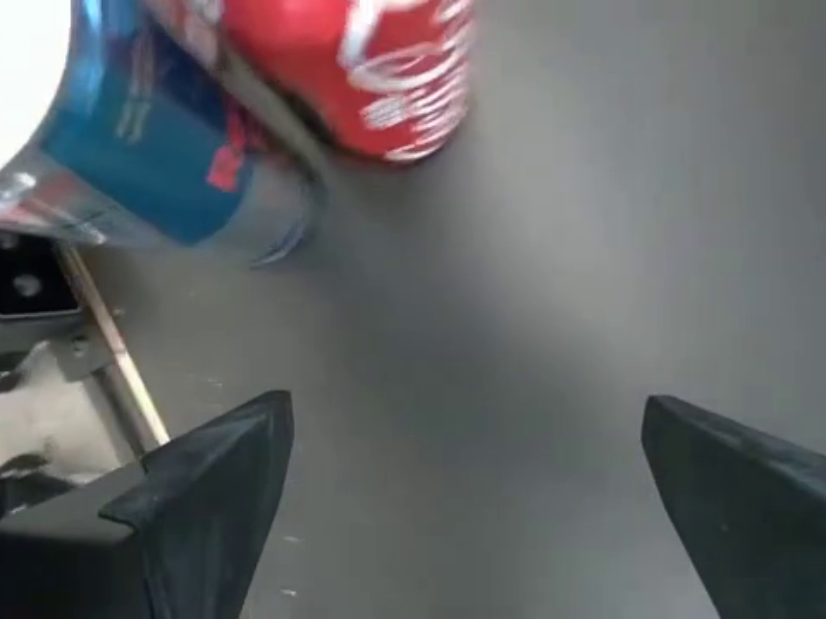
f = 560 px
Q1. Say the blue can seen at <90, 121> is blown rightward. Does it drift toward the middle or the edge of the image?
A1. the middle

Q2. To switch this shot from landscape to portrait, suppose you rotate it a quarter turn to the right, clockwise. Would the red can seen at <400, 71> then sit above or below the blue can seen at <90, 121>?
A2. below

